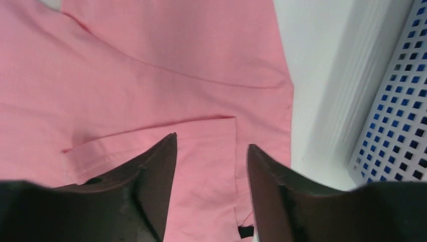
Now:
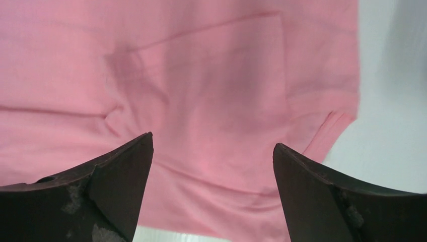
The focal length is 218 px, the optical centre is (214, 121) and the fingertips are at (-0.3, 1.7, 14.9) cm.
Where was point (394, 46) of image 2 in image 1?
[316, 142]
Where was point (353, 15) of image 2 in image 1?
[289, 121]
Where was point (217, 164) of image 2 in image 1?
[174, 233]
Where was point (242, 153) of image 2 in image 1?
[195, 223]
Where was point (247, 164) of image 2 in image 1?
[199, 232]
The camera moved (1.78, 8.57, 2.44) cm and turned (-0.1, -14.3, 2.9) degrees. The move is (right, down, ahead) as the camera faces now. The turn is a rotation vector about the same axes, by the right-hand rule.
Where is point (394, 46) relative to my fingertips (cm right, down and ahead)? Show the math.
In image 1: (316, 142)
Lens distortion: small
With the camera's turn undone = (316, 142) rotated by (0.1, 14.3, -2.9) degrees = (394, 138)
Shift in y = 138 − 46 = 92 px
Pixels from centre = 138 − 121 = 17 px
Depth = (focal length × move down − pixels from centre × move ahead) ÷ shift = (218 × 8.57 − 17 × 2.44) ÷ 92 = (1868.26 − 41.48) ÷ 92 = 1826.78 ÷ 92 = 19.9 cm
Right of the camera ≈ 16.6 cm
Down from the camera ≈ -7.0 cm
From the fingertips = (right, down, depth) − fingertips = (16.6, -7.0, 19.9) − (-0.3, 1.7, 14.9) = (16.9, -8.7, 5.0) cm
Between the fingers? no
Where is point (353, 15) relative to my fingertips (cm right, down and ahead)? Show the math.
In image 1: (289, 121)
Lens distortion: small
With the camera's turn undone = (289, 121) rotated by (0.1, 14.3, -2.9) degrees = (357, 115)
Shift in y = 115 − 15 = 100 px
Pixels from centre = 115 − 121 = -6 px
Depth = (focal length × move down − pixels from centre × move ahead) ÷ shift = (218 × 8.57 − (-6) × 2.44) ÷ 100 = (1868.26 − (-14.64)) ÷ 100 = 1882.9 ÷ 100 = 18.8 cm
Right of the camera = (x − centre x) × depth ÷ focal length = (353 − 214) × 18.8 ÷ 218 = 12.0 cm
Down from the camera = (y − centre y) × depth ÷ focal length = (15 − 121) × 18.8 ÷ 218 = -9.1 cm
From the fingertips = (right, down, depth) − fingertips = (12.0, -9.1, 18.8) − (-0.3, 1.7, 14.9) = (12.3, -10.8, 3.9) cm
Between the fingers? no
